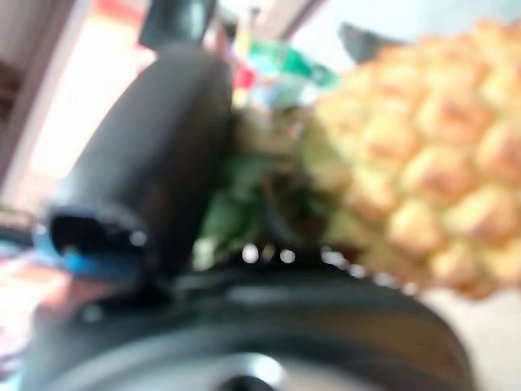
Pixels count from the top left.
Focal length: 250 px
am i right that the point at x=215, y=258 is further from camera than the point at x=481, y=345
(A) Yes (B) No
B

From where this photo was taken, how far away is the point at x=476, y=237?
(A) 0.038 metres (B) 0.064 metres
B

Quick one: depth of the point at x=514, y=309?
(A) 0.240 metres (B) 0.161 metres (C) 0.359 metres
B

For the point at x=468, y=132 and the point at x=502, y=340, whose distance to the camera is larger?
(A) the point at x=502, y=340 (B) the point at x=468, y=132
A

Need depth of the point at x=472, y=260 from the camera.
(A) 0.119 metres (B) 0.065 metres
B

